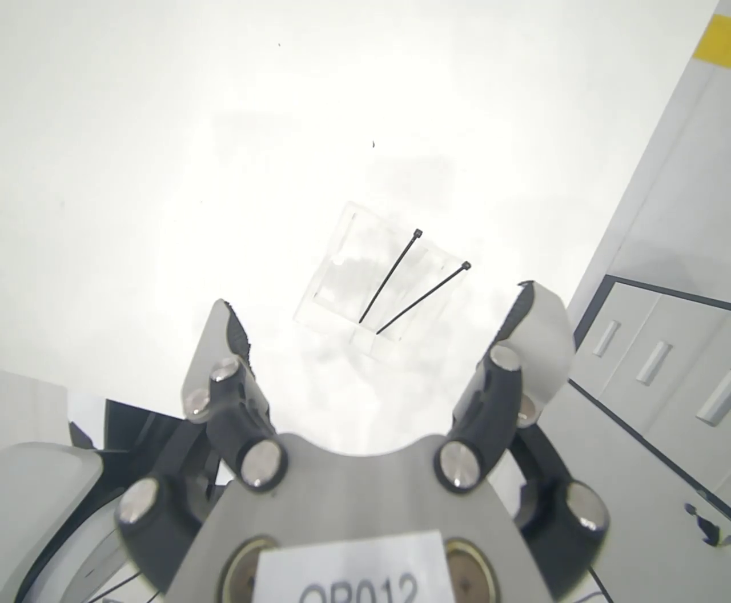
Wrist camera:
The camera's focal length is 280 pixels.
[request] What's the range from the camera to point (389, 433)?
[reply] 250mm
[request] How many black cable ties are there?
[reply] There are two black cable ties.
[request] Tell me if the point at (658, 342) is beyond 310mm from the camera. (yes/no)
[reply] yes
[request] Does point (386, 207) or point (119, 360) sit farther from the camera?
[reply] point (119, 360)
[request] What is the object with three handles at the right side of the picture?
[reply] It is a white set of drawers with dark edges.
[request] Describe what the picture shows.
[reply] A robot gripper is held above a white surface where two black cable ties lie at a clear plastic container, with white furniture around the edges.
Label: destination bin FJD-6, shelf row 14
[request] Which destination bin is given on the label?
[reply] Bin FJD-6
